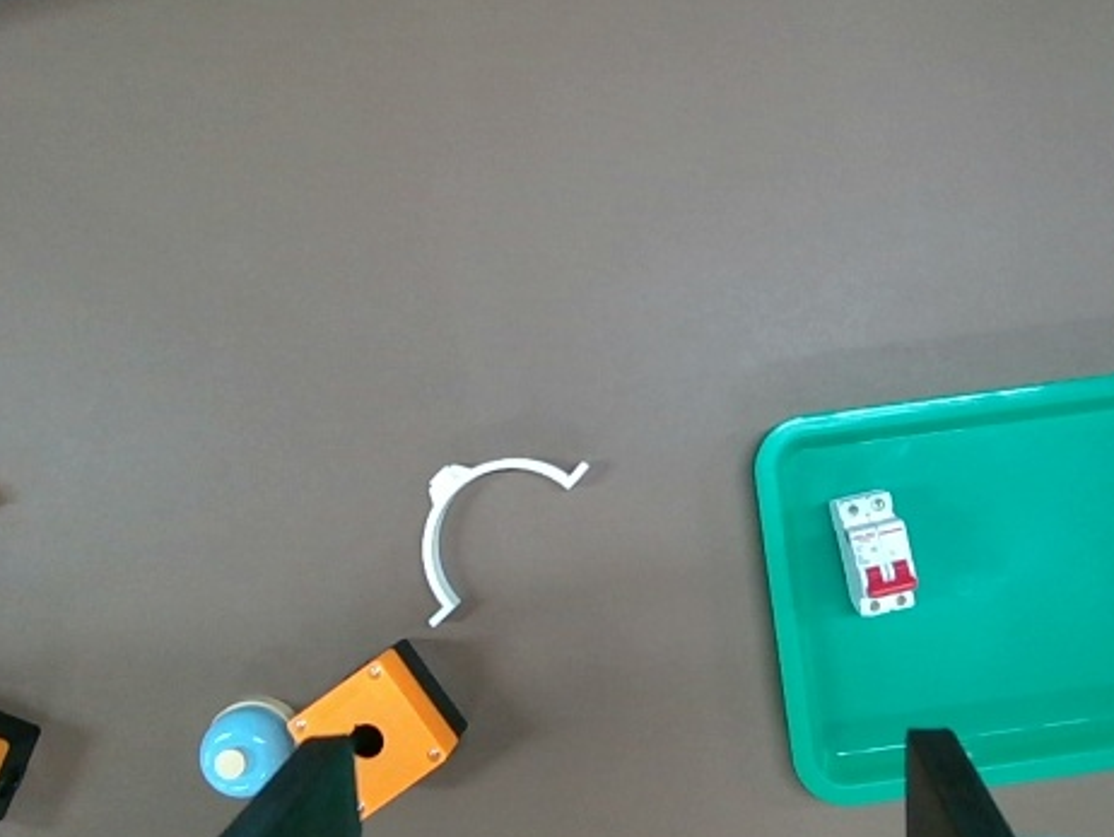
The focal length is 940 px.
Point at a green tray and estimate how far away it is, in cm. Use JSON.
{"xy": [1086, 633], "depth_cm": 65.4}
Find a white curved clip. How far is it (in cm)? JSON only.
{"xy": [449, 483], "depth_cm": 63.7}
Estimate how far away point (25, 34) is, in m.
0.652
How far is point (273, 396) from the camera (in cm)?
65.1
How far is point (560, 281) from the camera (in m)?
0.655
